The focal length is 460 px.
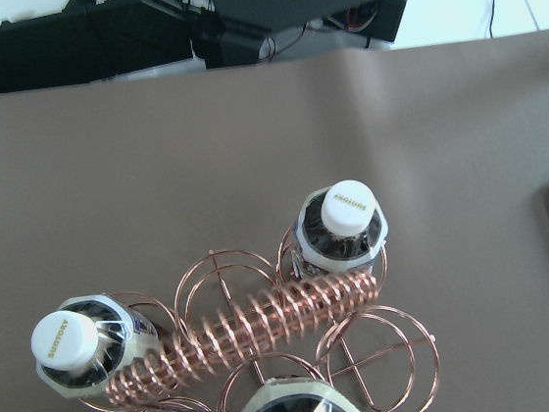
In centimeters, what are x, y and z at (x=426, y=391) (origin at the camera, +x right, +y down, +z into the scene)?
(14.8, 18.0, 43.7)

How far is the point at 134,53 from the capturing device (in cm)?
56.9

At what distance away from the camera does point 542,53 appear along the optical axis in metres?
0.579

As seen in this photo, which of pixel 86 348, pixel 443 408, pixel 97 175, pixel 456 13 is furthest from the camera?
pixel 456 13

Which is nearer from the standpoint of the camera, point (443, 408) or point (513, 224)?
point (443, 408)

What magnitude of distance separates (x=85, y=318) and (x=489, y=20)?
0.690m

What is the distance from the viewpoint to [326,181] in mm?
505

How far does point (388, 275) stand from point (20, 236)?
1.257 ft

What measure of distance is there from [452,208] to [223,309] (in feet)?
0.890

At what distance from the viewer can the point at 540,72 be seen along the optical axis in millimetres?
569

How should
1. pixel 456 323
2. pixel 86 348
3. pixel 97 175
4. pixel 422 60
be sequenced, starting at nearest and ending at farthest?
pixel 86 348
pixel 456 323
pixel 97 175
pixel 422 60

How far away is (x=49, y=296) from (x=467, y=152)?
0.476m

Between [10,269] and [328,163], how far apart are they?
350mm

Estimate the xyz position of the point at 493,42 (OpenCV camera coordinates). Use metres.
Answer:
(0.276, -0.205, 0.580)

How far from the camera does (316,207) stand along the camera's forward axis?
29.7cm

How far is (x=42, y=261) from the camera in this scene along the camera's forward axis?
0.460 m

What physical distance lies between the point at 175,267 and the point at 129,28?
285mm

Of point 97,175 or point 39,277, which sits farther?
point 97,175

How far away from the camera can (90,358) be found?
0.807 feet

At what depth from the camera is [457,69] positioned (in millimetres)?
564

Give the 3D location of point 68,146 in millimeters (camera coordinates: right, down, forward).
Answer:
(-227, -65, 503)

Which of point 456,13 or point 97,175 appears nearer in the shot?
point 97,175

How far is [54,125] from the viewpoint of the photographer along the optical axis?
1.676 ft
